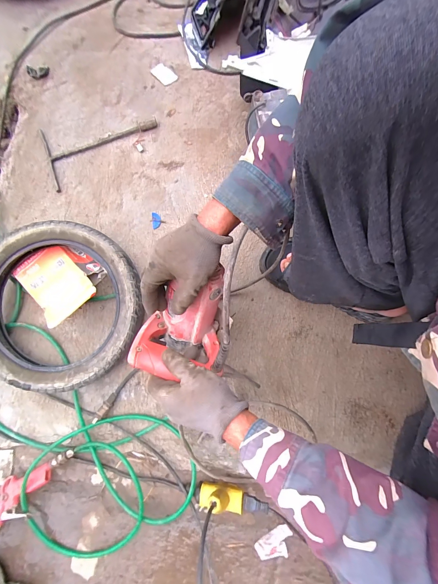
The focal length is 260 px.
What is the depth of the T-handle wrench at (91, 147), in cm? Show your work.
Edge pixels: (40, 138), (158, 125)
Real span across the line of sight ≈ 28.7 cm
Span in the image = √((158 − 40)² + (138 − 125)²) = 119 px
Distance from the camera = focal length × real span ÷ span in the image = 260 × 28.7 ÷ 119 = 62.7 cm
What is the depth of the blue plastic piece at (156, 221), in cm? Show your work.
Edge pixels: (153, 212), (155, 229)
Real span across the line of sight ≈ 4.2 cm
Span in the image = √((155 − 153)² + (229 − 212)²) = 17 px
Distance from the camera = focal length × real span ÷ span in the image = 260 × 4.2 ÷ 17 = 64.2 cm
